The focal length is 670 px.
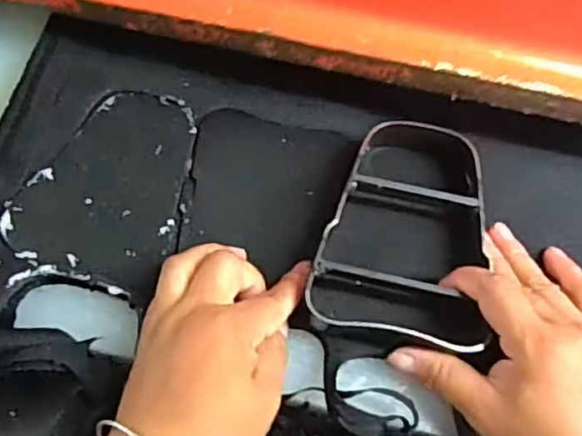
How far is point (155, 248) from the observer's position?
405 millimetres

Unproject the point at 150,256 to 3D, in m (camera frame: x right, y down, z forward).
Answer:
(-0.085, 0.023, 0.403)

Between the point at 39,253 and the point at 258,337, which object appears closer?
the point at 258,337

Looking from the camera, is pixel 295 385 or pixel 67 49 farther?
pixel 67 49

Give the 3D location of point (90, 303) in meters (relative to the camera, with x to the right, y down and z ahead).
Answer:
(-0.121, 0.052, 0.398)

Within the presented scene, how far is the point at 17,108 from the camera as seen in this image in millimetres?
419

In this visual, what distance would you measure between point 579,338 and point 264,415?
16.3 cm

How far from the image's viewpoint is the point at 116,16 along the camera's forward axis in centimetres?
40.7

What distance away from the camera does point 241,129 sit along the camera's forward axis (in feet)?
1.427

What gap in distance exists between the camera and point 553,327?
1.123ft

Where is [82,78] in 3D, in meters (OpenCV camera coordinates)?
(-0.138, -0.093, 0.436)

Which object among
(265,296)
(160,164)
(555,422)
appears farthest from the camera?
(160,164)

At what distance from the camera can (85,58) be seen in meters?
0.438

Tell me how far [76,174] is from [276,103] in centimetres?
13.7

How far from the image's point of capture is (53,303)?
0.397 meters

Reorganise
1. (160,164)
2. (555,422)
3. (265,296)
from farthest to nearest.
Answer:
(160,164)
(265,296)
(555,422)

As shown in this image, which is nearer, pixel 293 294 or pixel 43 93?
pixel 293 294

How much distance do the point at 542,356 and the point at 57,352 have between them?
0.835 ft

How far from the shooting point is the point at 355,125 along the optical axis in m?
0.436

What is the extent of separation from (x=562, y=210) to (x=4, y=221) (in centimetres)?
34.9

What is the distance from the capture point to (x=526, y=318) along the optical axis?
1.128ft

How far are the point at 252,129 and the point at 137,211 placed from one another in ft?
0.301

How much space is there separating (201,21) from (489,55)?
0.168m
